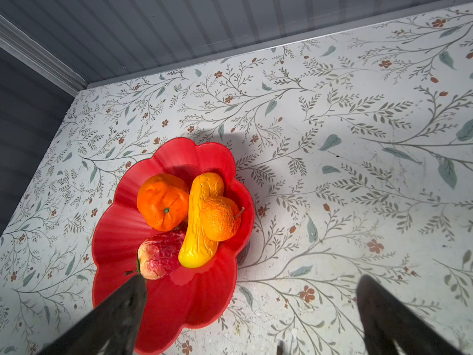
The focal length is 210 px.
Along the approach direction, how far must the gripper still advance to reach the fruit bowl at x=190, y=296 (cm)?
10.9 cm.
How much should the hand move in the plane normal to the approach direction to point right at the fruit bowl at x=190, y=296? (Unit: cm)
Left by 7.6 cm, then down by 16.9 cm.
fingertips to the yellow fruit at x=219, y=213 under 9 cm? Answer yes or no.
No.
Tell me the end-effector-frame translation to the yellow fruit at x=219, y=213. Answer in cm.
Left by 3.6 cm, then down by 7.0 cm, then forward by 13.7 cm.
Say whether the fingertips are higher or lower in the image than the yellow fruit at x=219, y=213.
Lower.
